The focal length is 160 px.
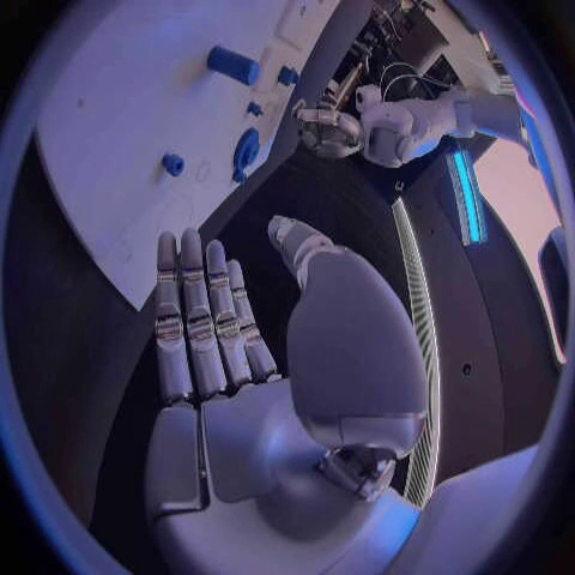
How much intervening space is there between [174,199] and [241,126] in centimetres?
12.5

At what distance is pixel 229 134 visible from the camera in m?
0.17

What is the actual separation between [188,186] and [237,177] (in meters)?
0.12

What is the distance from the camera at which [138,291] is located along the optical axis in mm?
145

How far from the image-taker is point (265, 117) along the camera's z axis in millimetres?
223

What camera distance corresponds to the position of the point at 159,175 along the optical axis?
9.9cm

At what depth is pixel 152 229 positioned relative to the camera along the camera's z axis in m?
0.13

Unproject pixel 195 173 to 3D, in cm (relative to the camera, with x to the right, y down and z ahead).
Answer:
(-9.9, -10.3, 15.0)

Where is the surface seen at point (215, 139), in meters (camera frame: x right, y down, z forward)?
(-0.077, -0.135, 0.145)

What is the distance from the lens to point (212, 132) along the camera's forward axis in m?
0.13

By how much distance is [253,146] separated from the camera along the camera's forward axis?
225mm

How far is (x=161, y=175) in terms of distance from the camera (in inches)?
3.94

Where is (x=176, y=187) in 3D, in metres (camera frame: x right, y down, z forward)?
(-0.108, -0.081, 0.131)

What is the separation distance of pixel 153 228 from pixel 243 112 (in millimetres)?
160

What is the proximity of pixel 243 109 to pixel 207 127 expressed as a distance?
0.07 m

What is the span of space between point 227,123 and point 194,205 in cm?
9.4

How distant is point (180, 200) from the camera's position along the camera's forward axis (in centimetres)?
15.1
